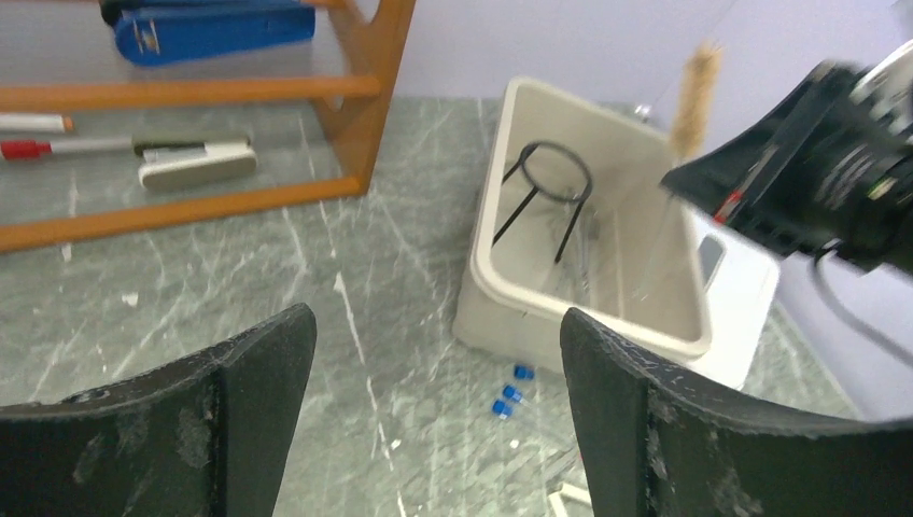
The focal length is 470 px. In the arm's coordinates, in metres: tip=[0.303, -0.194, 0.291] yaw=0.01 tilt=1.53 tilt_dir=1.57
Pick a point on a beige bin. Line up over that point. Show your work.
Beige bin: pixel (521, 290)
Where the gripper would land: (333, 485)
Gap right in the picture ~ 0.103 m
Gap up in the picture ~ 0.117 m
Picture right, in the arm's axes = (cos(yaw), sin(yaw)) = (cos(0.01), sin(0.01)) = (1.000, 0.010)
Picture up, in the arm's axes = (-sin(yaw), cos(yaw)) = (-0.010, 1.000)
Move = gap right * picture right + gap up * picture up = 0.103 * (1.000, 0.010) + 0.117 * (-0.010, 1.000) = (0.102, 0.118) m
New position = tip + move = (0.303, -0.194) + (0.102, 0.118) = (0.405, -0.076) m
Distance to move = sqrt(0.102**2 + 0.118**2) = 0.156 m
Lined up before the move (within 0.02 m)? 0.156 >= 0.02, so no
